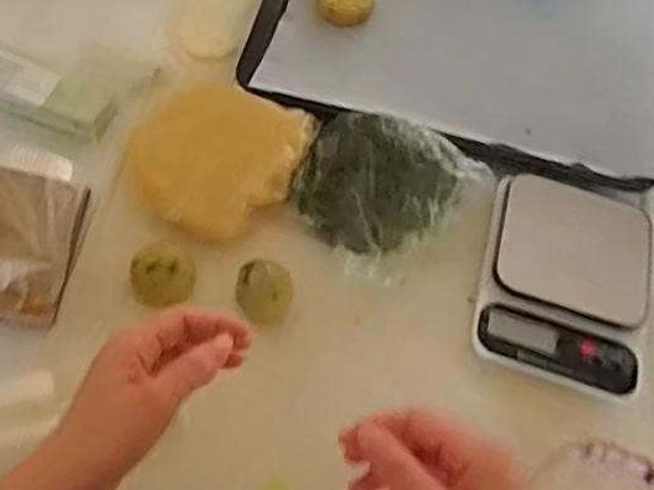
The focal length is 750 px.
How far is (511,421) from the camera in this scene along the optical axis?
1.917 ft

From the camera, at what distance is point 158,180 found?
0.626 m

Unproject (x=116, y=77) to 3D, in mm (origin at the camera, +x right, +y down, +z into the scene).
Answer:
(-201, -159, 677)

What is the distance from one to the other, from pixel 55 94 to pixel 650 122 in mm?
553

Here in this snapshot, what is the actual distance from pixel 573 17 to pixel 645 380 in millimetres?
377

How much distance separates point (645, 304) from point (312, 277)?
27.0cm

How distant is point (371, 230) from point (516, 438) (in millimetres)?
183

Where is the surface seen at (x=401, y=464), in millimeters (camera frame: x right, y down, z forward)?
(34, 108, 389)

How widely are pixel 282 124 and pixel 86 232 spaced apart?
0.198 metres

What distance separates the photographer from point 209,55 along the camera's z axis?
713 mm

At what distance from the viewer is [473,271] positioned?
655 mm

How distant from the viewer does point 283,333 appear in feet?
2.040

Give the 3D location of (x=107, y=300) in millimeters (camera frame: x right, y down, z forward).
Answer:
(-185, 46, 605)

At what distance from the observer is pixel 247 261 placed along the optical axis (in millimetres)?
618

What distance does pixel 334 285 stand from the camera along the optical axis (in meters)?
0.629

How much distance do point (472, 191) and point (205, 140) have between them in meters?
0.231

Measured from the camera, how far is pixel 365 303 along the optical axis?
629mm

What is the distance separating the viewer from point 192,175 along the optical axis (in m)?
0.628
